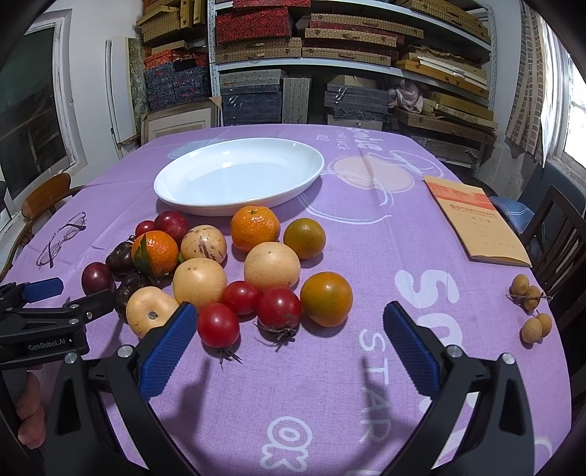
Next, the distance between the empty white oval plate at (238, 176) and the green-orange tomato at (326, 298).
266 mm
Give me the range from the camera to the brown booklet at (476, 220).
259 mm
Tell me the distance from the viewpoint to the green-orange tomato at (326, 298).
143 mm
Depth order question: does the empty white oval plate at (238, 176) come after the spot at (301, 421) going away from the camera? (Y/N)
Y
Less than 400 mm from the camera: is that where the spot at (363, 308) is? (Y/N)
Y
How far away from the viewer does the spot at (468, 339) sit?
136 mm
Depth estimate for the spot at (261, 85), please.
1147 mm
Which has the larger distance to the camera, the spot at (231, 103) or the spot at (412, 328)?
The spot at (231, 103)
